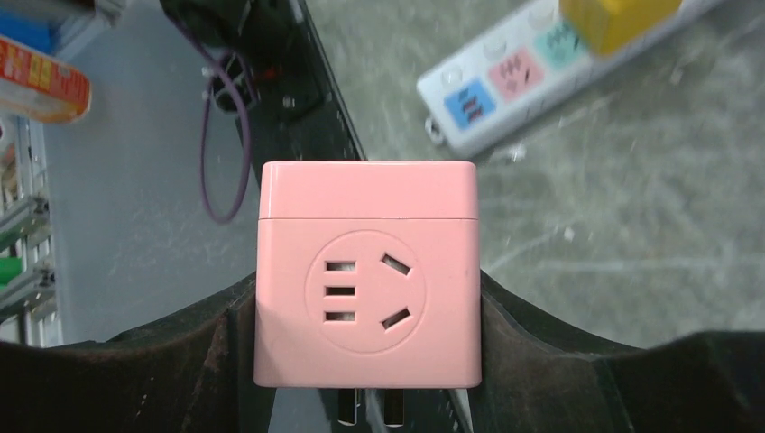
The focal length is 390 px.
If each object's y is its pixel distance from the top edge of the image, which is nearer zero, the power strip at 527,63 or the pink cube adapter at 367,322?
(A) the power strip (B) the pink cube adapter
A
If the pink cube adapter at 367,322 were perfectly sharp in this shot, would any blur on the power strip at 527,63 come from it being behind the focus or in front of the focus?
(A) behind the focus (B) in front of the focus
A
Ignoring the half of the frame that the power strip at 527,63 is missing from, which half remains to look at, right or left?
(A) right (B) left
A
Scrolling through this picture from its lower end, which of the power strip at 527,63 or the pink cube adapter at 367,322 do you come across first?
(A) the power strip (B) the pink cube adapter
B
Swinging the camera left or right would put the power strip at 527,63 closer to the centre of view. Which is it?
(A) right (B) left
A
